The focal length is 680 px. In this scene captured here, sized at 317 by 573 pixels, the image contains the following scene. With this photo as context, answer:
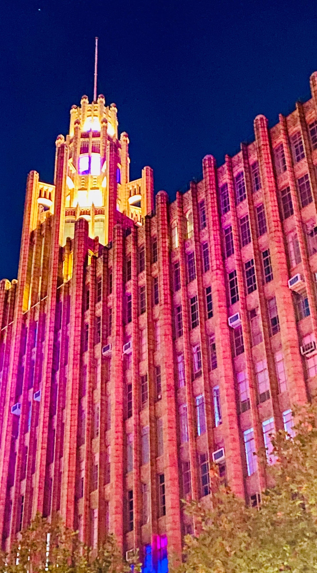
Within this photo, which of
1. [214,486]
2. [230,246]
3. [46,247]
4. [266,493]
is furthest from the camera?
[46,247]

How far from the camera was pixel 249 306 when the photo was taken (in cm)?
4038

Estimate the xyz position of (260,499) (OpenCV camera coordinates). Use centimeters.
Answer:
(508, 1055, 3378)

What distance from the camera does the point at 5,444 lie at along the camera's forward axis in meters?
54.9

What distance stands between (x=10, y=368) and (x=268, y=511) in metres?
38.9

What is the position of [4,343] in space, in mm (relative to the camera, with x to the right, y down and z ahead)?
(-14052, 5245, 62156)

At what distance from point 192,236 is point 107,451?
15807 mm

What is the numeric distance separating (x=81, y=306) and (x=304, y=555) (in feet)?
118

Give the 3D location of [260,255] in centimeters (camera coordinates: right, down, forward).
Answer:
(619, -189, 4112)

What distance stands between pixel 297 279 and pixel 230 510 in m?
15.5

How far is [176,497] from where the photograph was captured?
3916cm

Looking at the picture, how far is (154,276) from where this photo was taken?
161 ft

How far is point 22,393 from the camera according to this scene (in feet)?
184

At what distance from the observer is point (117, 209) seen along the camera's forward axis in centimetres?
7019

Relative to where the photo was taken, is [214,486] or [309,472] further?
[214,486]

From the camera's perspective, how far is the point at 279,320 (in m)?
37.7

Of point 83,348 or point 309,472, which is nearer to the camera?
point 309,472

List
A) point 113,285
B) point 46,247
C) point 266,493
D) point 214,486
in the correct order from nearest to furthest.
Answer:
point 266,493, point 214,486, point 113,285, point 46,247

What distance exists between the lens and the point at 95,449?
47.1 m

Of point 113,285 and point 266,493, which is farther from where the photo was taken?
point 113,285

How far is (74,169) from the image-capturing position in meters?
75.2

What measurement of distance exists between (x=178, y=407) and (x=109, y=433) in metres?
6.77

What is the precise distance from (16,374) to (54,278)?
28.7 ft
